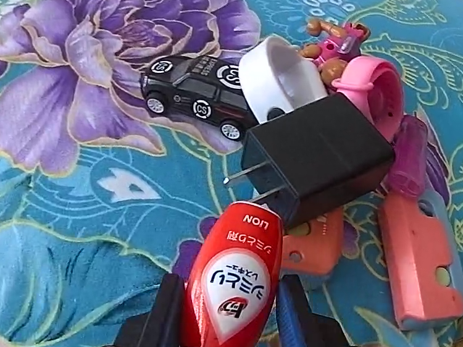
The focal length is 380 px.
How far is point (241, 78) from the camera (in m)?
0.179
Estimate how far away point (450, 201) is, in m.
0.199
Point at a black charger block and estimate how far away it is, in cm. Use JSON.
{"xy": [318, 155], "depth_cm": 14.3}
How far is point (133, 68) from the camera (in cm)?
21.7
